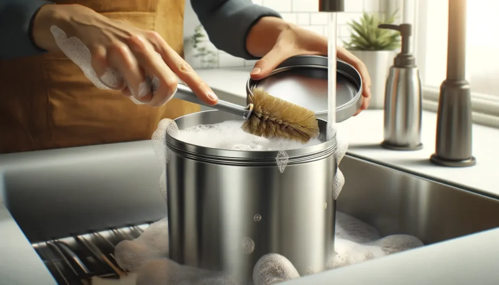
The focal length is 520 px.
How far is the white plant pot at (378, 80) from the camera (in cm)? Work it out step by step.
Endpoints: (374, 50), (374, 109)
Real size ≈ 15.1 cm
Apparent size = 109 - 50 = 59 px
Depth = focal length * real size / apparent size = 520 * 15.1 / 59 = 133.1 cm
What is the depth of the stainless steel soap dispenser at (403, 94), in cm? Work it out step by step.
Endpoints: (399, 24), (402, 150)
Real size ≈ 21.5 cm
Apparent size = sqrt((402 - 399)^2 + (150 - 24)^2) = 126 px
Depth = focal length * real size / apparent size = 520 * 21.5 / 126 = 88.7 cm
